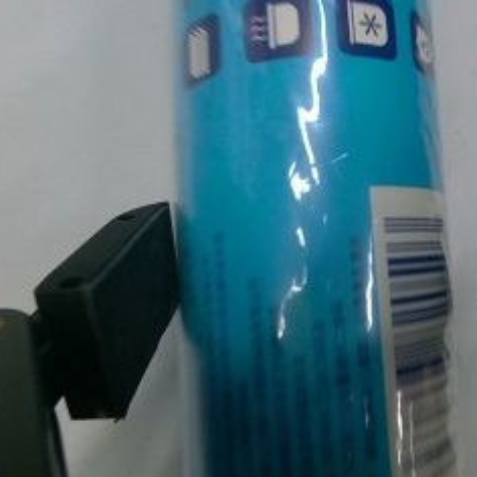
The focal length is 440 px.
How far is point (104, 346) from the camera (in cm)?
7.1
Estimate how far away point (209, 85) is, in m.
0.074
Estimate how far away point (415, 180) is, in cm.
8.1
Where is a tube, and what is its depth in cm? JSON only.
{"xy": [312, 251], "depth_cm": 7.6}
